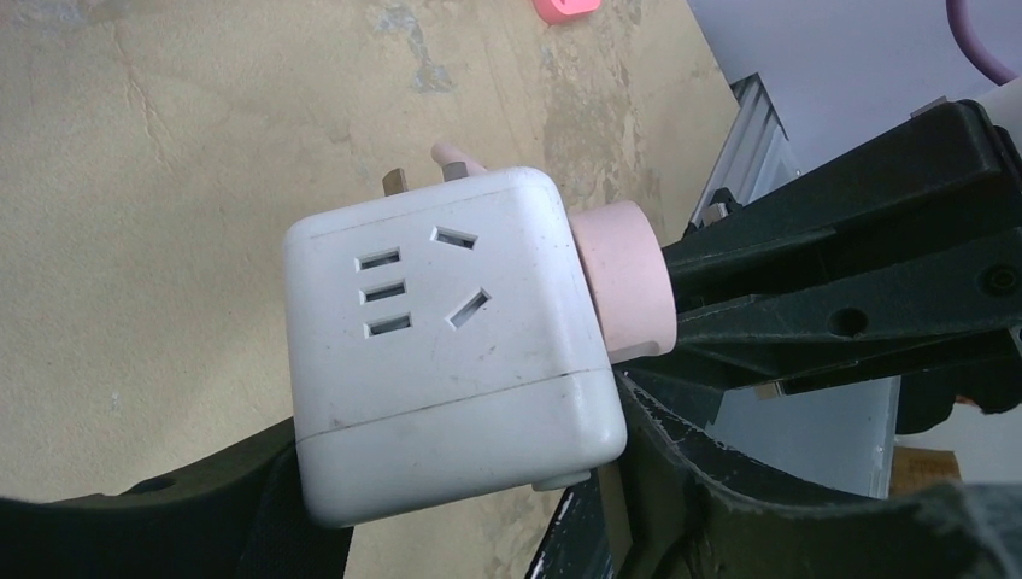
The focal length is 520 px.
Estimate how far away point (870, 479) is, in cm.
72.3
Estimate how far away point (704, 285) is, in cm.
16.4
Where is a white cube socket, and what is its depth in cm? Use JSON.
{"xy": [459, 404], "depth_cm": 8.9}
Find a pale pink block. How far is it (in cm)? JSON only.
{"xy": [615, 240], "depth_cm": 10.7}
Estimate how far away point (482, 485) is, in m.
0.09
